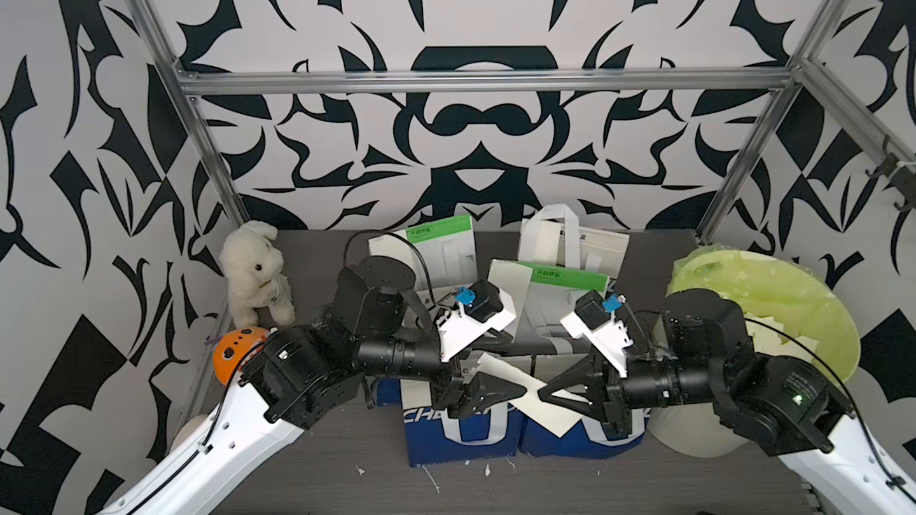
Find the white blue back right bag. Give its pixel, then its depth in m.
(551, 234), 0.894 m
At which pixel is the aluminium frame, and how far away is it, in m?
(782, 77), 0.959 m
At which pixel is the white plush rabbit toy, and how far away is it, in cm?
(254, 263), 92.9 cm
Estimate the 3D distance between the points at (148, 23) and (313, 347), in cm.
78.3
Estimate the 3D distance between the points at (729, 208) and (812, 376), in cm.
87.9
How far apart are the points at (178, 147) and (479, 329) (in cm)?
86.0
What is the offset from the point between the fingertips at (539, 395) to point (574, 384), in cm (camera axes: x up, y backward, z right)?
2.0, 3.5, 3.4
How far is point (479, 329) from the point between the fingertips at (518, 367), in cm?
11.4
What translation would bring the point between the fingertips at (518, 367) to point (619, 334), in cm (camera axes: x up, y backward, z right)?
4.4, 4.3, 10.4
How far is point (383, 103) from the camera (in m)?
1.017
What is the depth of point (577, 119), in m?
1.052
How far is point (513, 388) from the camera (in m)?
0.521
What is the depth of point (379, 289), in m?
0.433
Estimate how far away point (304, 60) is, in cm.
94.4
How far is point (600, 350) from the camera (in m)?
0.515
